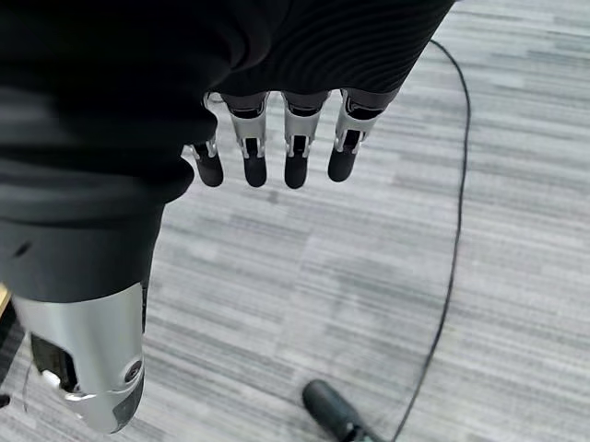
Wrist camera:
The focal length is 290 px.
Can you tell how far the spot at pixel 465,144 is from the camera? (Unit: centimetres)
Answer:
65.0 cm
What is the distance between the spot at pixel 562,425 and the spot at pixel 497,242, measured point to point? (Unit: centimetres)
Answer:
31.7 cm
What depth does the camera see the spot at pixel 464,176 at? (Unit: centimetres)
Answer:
62.9 cm
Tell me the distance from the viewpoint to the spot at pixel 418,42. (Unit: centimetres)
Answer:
7.7 cm
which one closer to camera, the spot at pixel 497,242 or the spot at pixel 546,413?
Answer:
the spot at pixel 546,413
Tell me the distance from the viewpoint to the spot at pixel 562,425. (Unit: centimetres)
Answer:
45.8 cm
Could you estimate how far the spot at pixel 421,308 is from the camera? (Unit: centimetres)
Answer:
55.7 cm
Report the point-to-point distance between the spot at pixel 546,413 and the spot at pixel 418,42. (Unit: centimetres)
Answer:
65.4 cm
